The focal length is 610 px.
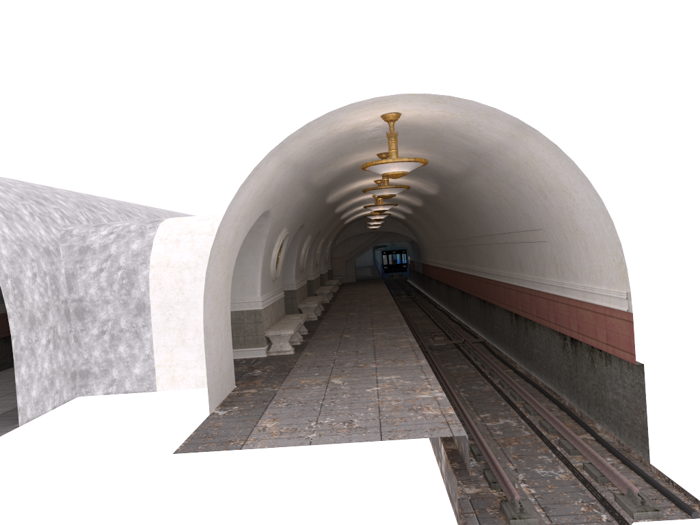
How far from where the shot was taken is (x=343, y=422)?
23.7ft

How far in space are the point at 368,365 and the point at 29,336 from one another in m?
5.32

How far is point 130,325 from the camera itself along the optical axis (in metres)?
9.69

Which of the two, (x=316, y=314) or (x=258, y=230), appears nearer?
(x=258, y=230)

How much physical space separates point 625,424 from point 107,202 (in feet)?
39.9

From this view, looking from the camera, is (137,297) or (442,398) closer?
(442,398)

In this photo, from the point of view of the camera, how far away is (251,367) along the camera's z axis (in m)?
11.3

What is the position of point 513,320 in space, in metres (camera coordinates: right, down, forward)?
(4.01, 1.41, 14.85)

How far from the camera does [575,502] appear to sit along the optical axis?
7.19 meters

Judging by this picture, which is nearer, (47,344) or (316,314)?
(47,344)

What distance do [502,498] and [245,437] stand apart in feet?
10.2

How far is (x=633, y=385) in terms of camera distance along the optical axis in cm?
822

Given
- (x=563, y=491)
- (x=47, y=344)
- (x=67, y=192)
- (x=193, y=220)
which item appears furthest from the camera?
(x=67, y=192)

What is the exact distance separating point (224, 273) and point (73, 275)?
270 cm

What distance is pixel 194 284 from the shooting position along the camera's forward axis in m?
9.68

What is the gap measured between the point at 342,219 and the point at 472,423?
19.8 meters

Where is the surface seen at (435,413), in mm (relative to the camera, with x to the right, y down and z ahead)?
(1036, 1820, 7319)

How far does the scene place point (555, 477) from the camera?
26.2 ft

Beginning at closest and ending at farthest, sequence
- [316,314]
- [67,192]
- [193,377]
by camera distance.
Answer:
[193,377] → [67,192] → [316,314]

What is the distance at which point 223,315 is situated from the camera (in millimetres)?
9145

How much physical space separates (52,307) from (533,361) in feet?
31.4

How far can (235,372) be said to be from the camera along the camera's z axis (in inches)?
429

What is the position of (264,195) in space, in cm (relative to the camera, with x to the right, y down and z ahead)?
(-136, -107, 964)
